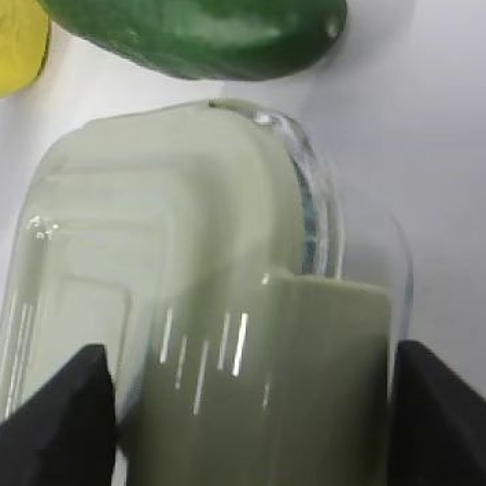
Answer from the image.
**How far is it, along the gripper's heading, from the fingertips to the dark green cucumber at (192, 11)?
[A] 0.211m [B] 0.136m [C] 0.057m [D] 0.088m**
[D]

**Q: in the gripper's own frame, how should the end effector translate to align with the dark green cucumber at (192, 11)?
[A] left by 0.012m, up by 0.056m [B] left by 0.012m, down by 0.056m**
[A]

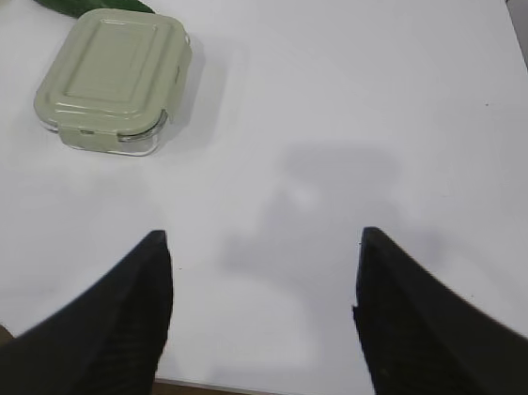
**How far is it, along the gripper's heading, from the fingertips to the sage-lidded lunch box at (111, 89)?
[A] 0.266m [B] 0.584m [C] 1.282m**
[A]

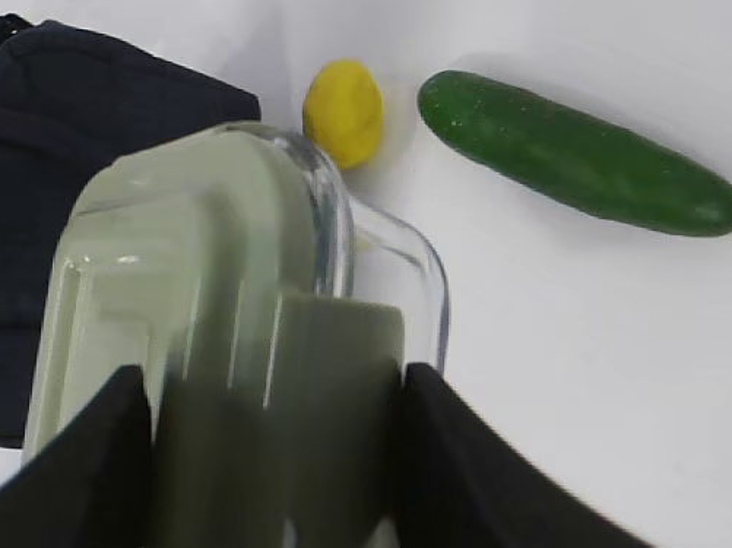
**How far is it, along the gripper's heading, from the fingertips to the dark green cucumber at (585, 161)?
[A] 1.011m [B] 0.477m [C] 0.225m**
[C]

